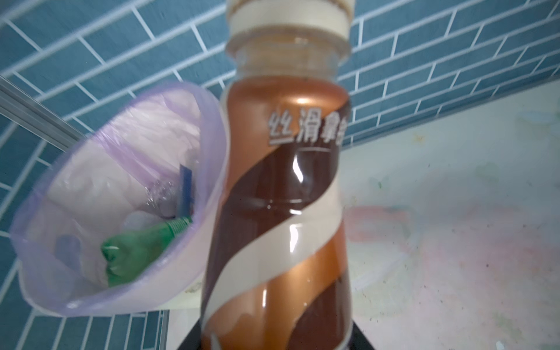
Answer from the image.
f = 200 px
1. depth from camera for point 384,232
15.5 in
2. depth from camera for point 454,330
11.8 in
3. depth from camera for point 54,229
9.6 in
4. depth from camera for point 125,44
11.6 in
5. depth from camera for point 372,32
13.1 in
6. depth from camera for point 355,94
16.6 in
